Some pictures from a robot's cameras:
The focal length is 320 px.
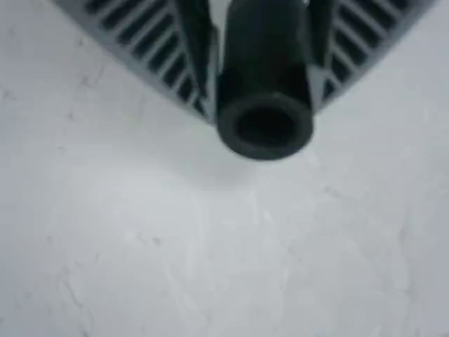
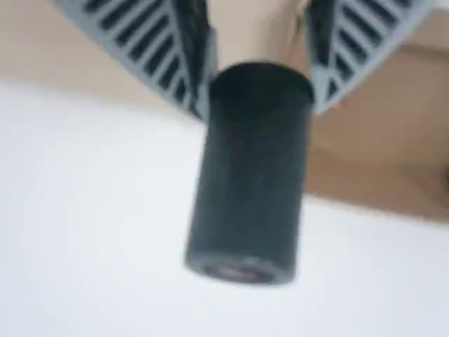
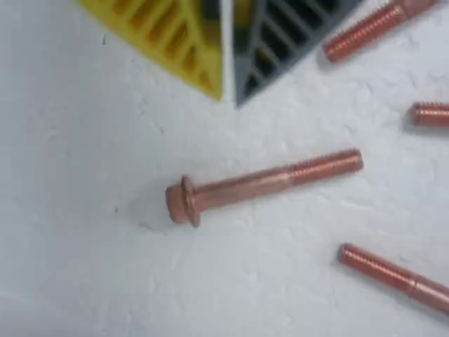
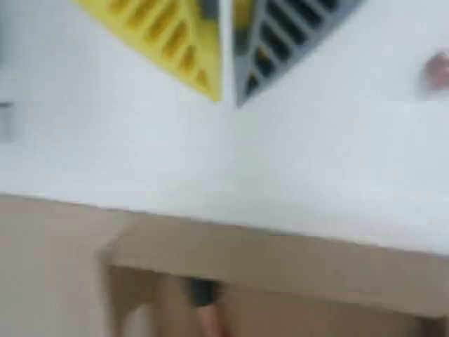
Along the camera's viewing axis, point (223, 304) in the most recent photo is 278mm out.
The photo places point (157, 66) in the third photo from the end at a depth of 105mm.
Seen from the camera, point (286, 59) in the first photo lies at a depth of 79mm.
